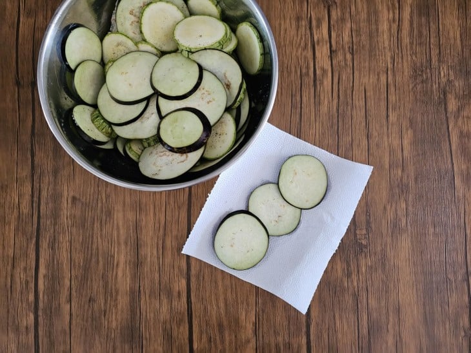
1. How far from the camera would you say point x=265, y=201 is in cm? Just the number.
93.0
2. How far off is the white paper towel near x=311, y=232 from whoever took this picture in cm? Just the number.
93.6
3. What is the distance between the camera and the slice with dark rim near x=200, y=99 in cm? Just the number.
79.2
4. Camera distance of the stack of vegetable slices near x=270, y=212 in cm? Just the number.
93.0
5. Which has the larger depth value, point x=130, y=102 or point x=219, y=268?
point x=219, y=268
6. What's the z-distance of point x=201, y=9 from the camera in cm? Just the number.
84.0
